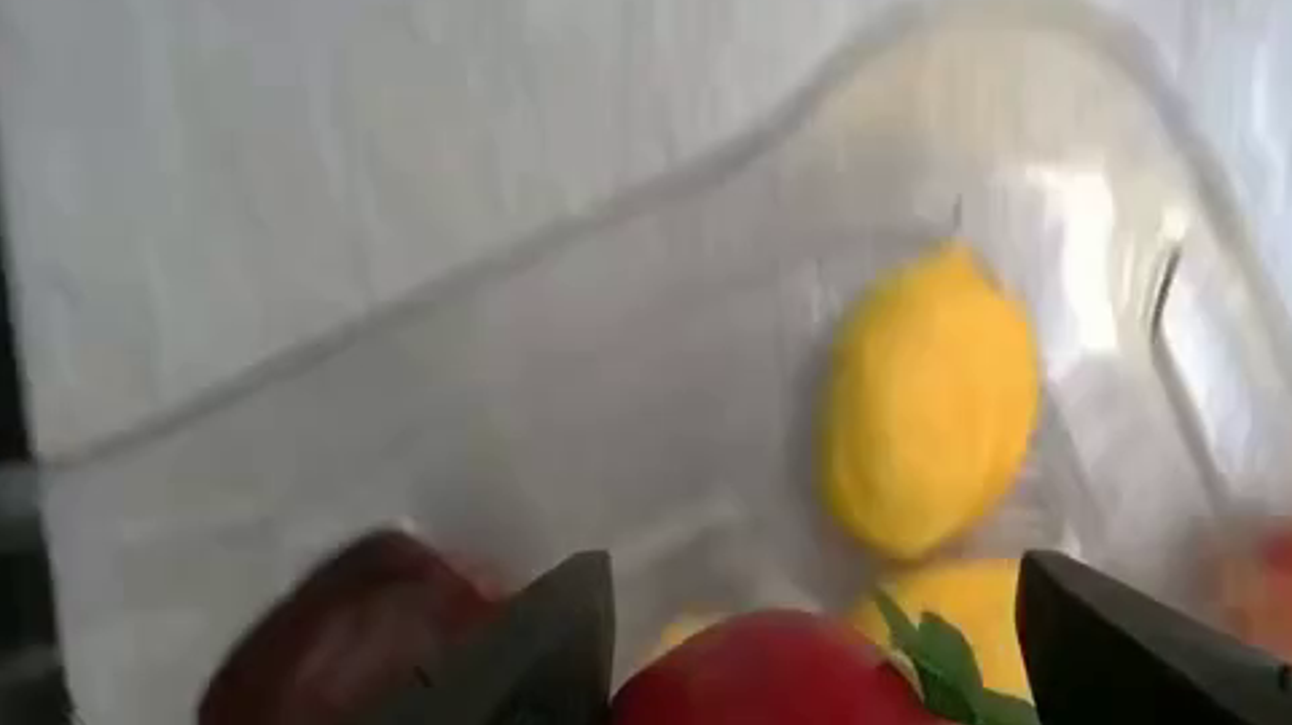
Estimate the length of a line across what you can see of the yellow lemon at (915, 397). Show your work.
Real size: about 5.3 cm
Edges: (844, 326), (1005, 487)
Size in the image = sqrt((1005 - 844)^2 + (487 - 326)^2) = 228 px
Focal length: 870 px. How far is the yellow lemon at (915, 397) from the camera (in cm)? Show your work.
Depth = focal length * real size / size in the image = 870 * 5.3 / 228 = 20.2 cm
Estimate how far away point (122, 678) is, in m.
0.278
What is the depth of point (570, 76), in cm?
25.2
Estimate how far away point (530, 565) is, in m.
0.255
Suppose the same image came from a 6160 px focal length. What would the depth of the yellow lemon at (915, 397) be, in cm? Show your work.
Depth = focal length * real size / size in the image = 6160 * 5.3 / 228 = 143.2 cm
